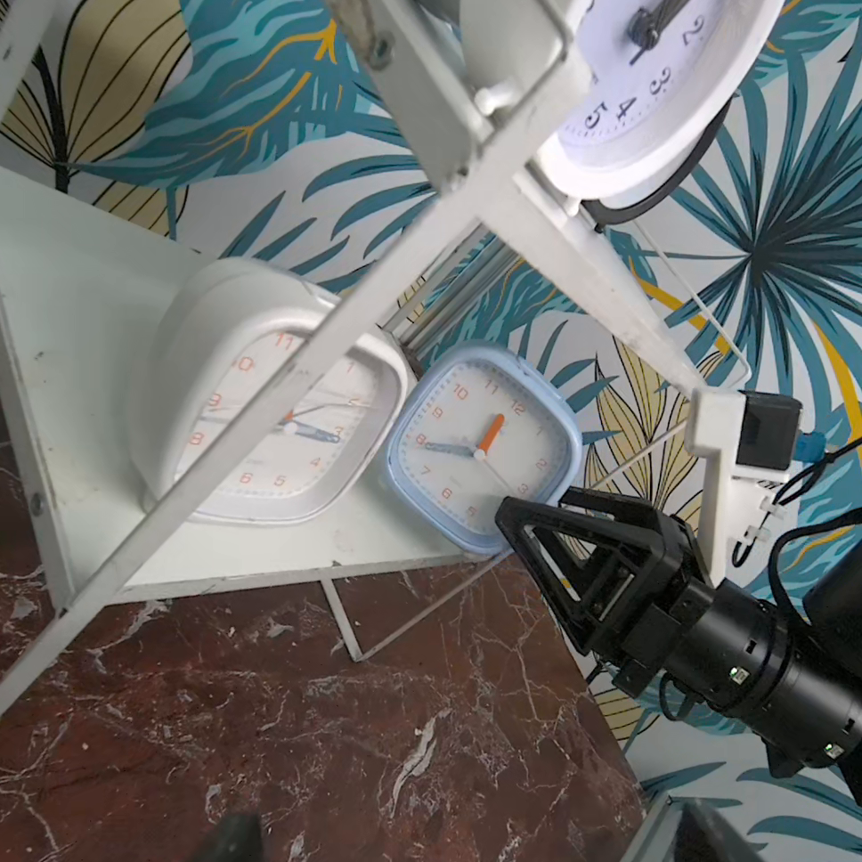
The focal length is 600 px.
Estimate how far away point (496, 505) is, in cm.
34.3
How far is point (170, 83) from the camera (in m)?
0.532
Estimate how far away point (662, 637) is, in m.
0.280
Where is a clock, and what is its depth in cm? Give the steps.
Location: (484, 441)
Opposite edges: (423, 515), (543, 377)
Apparent size = √((543 − 423)² + (515 − 377)²) = 183 px
Real size ≈ 9.9 cm
Distance from the camera = focal length × real size ÷ apparent size = 600 × 9.9 ÷ 183 = 32.5 cm
